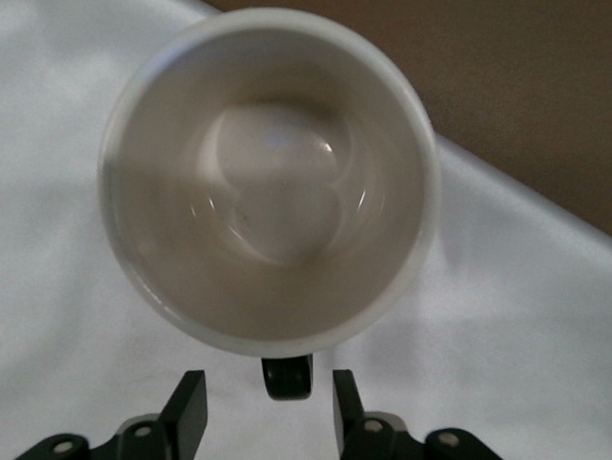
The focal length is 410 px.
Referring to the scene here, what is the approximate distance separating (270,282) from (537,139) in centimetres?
14.1

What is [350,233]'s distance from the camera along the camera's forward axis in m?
0.194

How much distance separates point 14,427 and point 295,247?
0.604 ft

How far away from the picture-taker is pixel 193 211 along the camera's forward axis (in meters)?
0.186

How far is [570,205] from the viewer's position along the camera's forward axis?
0.201 m

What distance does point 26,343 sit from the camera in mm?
210

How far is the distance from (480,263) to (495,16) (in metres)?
0.113

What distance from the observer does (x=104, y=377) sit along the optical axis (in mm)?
213

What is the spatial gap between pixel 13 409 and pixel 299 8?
9.94 inches

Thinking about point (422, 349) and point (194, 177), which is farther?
point (422, 349)

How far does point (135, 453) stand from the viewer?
0.331 ft

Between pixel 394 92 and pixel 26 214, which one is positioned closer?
pixel 394 92

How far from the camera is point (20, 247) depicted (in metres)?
0.202

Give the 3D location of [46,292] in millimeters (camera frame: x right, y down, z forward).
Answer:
(-133, 32, 206)

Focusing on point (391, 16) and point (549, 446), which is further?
point (549, 446)

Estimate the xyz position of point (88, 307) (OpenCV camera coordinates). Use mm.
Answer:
(-112, 40, 207)

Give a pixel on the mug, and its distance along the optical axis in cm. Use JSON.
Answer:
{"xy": [267, 173], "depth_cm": 19.5}

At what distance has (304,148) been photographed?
0.192 meters
